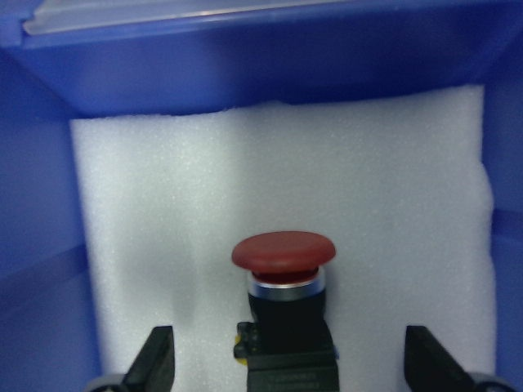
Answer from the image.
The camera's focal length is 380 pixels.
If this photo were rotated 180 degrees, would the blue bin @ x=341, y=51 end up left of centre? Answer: Yes
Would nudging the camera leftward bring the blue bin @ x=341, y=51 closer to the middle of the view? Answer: No
